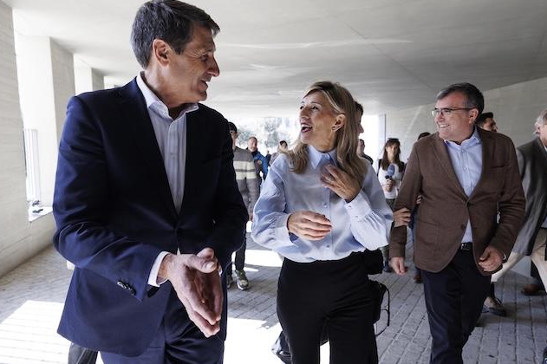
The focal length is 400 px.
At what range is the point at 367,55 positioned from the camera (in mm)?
9232

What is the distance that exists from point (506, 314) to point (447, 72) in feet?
27.2

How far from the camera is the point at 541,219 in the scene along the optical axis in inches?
149

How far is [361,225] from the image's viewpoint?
216 centimetres

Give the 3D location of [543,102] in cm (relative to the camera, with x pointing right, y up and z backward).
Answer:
(787, 232, -1182)

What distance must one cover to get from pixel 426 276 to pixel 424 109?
1924 cm

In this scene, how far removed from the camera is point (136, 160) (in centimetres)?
146

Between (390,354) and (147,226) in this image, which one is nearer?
(147,226)

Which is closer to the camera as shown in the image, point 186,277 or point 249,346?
point 186,277

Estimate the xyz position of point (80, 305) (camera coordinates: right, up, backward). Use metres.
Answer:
(-0.72, -0.46, -1.50)

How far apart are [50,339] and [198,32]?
12.7ft

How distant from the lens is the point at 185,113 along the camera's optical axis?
5.64ft

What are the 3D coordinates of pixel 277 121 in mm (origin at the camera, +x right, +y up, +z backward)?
(455, 6351, -42606)

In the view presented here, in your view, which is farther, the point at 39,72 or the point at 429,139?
the point at 39,72

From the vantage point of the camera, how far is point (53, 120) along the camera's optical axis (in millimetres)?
8582

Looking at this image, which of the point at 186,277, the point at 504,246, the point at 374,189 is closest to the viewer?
the point at 186,277

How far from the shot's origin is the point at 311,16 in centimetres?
656

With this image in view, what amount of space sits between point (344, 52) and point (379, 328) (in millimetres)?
6399

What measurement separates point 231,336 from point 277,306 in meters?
2.10

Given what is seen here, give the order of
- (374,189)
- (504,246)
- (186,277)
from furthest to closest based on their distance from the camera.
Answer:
(504,246) → (374,189) → (186,277)

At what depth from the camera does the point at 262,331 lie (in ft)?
14.3

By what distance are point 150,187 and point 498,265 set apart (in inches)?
96.6

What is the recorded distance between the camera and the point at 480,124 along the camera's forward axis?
515 centimetres
